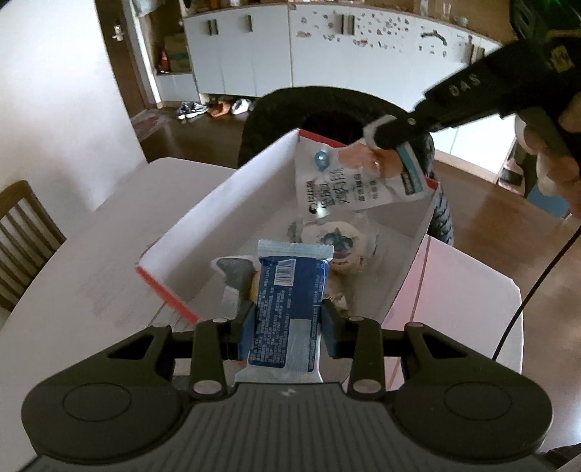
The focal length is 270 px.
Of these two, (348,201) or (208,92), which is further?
(208,92)

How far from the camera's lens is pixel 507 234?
1278 mm

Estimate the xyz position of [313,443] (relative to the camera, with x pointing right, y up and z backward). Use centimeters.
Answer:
(0.5, -3.9, -4.2)

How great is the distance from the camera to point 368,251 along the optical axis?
310mm

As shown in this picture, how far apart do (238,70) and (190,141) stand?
711 mm

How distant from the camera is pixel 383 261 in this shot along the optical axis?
34.1 cm

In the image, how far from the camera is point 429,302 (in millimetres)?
305

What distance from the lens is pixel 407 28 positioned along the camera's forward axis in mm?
1111

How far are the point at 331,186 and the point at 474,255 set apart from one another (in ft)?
4.542

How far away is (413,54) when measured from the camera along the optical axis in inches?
48.38

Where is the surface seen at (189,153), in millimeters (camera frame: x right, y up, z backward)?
(-757, 675, -1905)

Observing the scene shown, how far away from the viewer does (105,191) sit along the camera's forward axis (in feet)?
3.402

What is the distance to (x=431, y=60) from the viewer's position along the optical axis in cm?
119.8

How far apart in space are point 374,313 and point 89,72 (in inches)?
49.01

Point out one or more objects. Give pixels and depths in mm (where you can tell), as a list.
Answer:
- white snack pouch (348, 181): 208 mm
- round wrapped snack (337, 243)
- blue snack bar (289, 301): 143 mm
- white table (90, 261): 367 mm
- grey packet (232, 269): 276 mm

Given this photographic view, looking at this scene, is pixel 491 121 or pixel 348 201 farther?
pixel 491 121

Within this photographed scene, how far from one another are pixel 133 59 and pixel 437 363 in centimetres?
323.1

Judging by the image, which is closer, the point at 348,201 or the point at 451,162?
the point at 348,201
